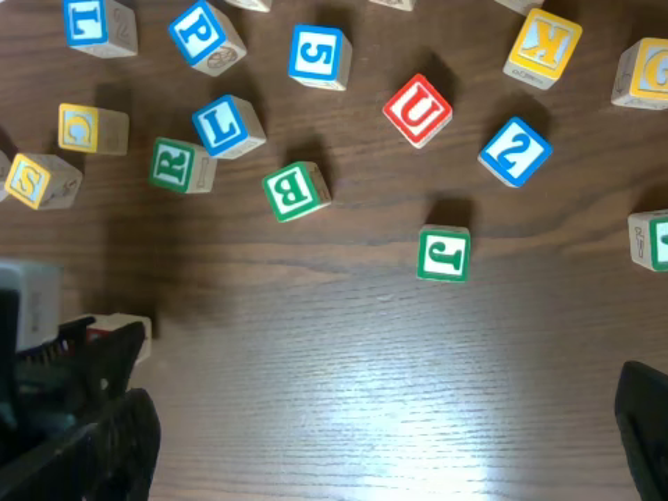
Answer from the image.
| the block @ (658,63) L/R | right |
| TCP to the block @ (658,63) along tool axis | 18.5cm |
